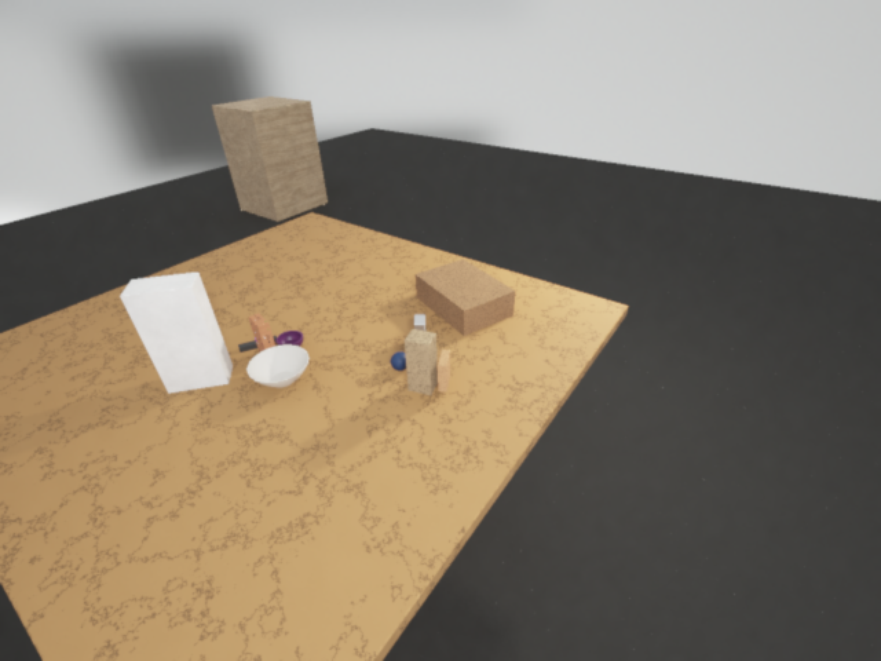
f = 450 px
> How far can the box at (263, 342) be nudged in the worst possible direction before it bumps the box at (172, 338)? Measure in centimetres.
6
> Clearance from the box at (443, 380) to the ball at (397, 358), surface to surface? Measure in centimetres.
7
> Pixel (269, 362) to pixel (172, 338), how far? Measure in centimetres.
18
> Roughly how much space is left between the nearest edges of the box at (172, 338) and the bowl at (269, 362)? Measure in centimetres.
5
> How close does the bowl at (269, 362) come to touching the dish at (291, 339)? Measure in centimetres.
4
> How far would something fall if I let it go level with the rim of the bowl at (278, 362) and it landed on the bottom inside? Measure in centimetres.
4
